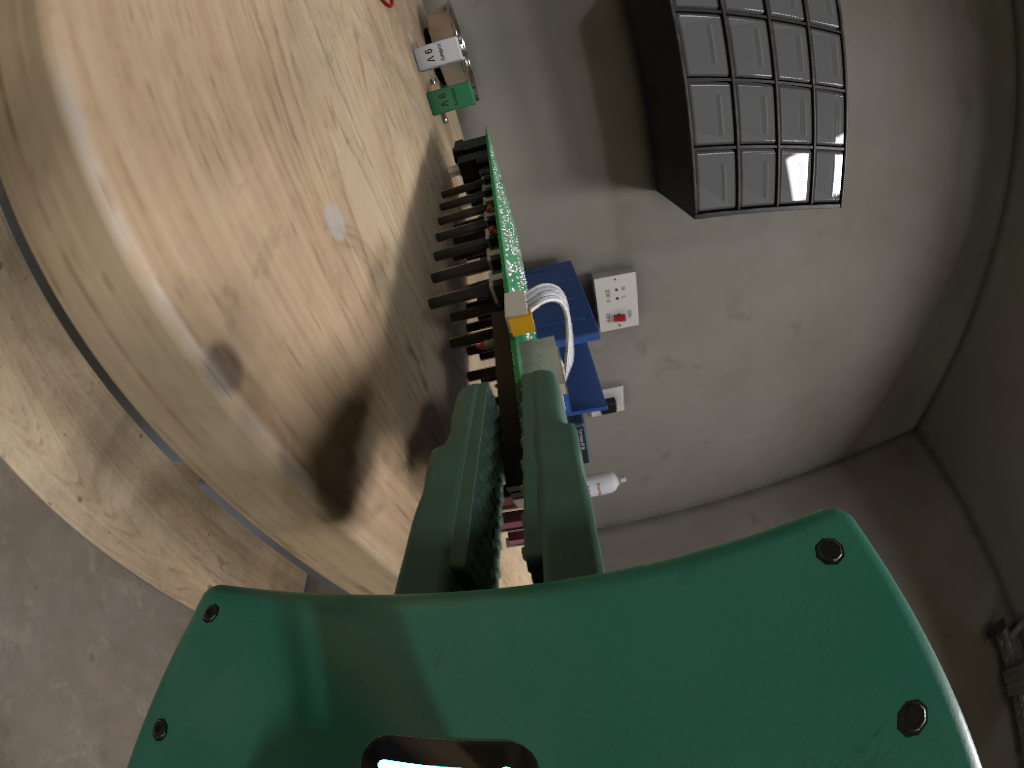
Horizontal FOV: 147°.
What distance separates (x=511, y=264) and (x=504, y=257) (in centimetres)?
3.4

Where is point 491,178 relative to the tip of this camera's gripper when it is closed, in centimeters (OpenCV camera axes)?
(-1.3, -12.5, 7.5)

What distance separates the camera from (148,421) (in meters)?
0.068

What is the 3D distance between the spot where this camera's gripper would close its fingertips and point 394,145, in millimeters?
162

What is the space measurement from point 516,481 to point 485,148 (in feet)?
0.879

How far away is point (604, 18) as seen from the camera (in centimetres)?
41.3

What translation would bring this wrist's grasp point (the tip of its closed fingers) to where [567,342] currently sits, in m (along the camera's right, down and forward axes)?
(0.020, -0.014, 0.000)

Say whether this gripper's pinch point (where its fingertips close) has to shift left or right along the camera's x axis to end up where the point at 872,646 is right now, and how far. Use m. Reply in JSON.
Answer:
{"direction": "right", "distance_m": 0.037}

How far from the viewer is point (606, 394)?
2.999 ft

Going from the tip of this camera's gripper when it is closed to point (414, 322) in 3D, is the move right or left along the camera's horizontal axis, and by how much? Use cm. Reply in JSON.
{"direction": "left", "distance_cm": 4.8}

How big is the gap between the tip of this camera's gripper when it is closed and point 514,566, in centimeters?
20.6

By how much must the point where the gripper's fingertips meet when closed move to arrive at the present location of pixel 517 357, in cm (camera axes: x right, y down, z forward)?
(0.1, -0.8, -1.5)

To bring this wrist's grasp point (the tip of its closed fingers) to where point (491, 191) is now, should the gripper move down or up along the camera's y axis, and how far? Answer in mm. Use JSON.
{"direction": "up", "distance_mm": 120}

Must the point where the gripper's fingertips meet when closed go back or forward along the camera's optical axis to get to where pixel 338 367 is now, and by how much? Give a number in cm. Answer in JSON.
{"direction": "back", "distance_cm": 3.5}

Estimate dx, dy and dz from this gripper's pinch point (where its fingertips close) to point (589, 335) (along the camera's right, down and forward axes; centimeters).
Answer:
(10.0, -6.2, 36.1)

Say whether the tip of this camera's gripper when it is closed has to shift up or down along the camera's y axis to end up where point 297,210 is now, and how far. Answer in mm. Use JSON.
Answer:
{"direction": "up", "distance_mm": 50}

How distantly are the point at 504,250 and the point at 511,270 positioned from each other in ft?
0.035

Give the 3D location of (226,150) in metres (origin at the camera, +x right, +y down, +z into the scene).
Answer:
(-0.068, -0.055, 0.066)

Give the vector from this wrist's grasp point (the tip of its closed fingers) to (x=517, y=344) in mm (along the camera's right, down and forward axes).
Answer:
(1, -13, -7)

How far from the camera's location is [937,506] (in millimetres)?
902
